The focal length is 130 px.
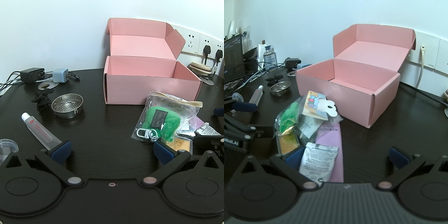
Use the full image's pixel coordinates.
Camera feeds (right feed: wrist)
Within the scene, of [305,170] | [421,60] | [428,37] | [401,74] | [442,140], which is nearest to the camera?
[305,170]

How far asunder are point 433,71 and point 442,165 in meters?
0.309

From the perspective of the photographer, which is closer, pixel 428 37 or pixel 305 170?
pixel 305 170

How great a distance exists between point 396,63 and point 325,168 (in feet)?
0.791

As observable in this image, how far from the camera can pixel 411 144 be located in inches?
6.13

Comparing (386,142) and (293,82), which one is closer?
(386,142)

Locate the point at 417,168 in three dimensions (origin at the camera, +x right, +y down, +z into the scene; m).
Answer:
(0.050, 0.035, 0.062)

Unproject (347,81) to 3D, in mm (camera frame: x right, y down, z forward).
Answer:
(27, -78, 317)

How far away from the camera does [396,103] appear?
0.242 m

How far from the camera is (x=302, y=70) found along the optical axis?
258mm

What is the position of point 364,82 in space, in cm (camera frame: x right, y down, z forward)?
(6.5, -6.8, 28.3)

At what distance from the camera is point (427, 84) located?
0.931ft

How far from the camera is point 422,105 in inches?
9.24

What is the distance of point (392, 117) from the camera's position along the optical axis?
208mm

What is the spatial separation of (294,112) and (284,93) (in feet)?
0.484

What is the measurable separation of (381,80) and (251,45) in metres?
0.987

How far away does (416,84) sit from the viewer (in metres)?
0.290

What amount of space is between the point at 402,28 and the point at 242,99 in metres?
0.442

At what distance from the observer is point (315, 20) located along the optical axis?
1.250ft

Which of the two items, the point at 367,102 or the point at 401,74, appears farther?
the point at 401,74

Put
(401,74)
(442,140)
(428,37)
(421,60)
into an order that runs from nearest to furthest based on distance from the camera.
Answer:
(442,140)
(428,37)
(421,60)
(401,74)

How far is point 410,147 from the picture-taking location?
0.151 m

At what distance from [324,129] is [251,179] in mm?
121
